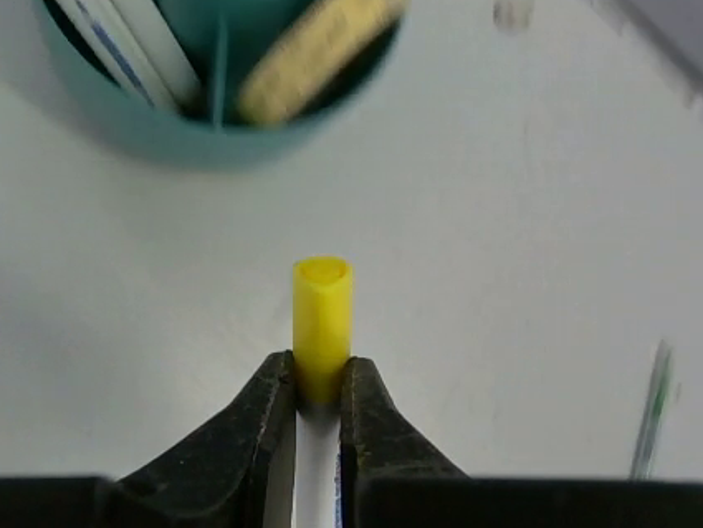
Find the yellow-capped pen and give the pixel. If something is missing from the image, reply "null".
x=321, y=310
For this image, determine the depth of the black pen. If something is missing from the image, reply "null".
null
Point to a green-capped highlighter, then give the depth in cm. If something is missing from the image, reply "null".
null
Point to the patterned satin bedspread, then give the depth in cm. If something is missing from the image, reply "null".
null
